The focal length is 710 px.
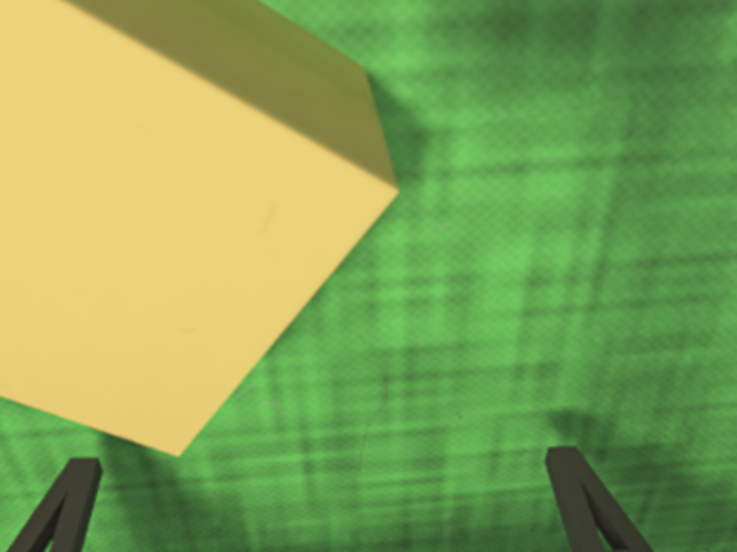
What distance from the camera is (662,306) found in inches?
4.99

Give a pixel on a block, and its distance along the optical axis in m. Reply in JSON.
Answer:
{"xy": [15, 121], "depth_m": 0.059}

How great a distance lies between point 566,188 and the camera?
0.11 meters

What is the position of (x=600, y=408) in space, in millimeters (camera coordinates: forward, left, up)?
(142, -45, -25)

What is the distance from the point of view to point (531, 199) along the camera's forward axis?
0.11 m

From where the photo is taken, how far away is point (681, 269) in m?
0.12

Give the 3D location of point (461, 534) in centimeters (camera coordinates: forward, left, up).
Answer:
(16.5, -2.1, -5.8)

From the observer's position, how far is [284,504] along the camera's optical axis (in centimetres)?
15.1

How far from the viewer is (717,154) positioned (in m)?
0.11

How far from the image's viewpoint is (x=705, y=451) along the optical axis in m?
0.15

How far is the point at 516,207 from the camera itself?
110 mm
